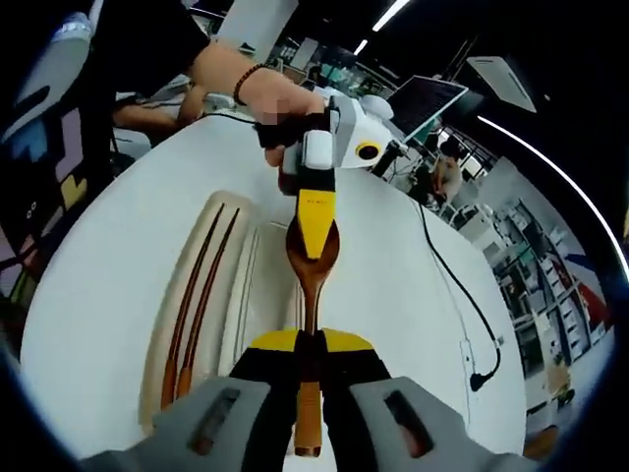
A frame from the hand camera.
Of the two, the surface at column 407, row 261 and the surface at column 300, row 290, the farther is the surface at column 407, row 261.
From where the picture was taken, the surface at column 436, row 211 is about 1779 mm away.
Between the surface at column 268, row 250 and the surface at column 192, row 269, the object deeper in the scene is the surface at column 268, row 250.
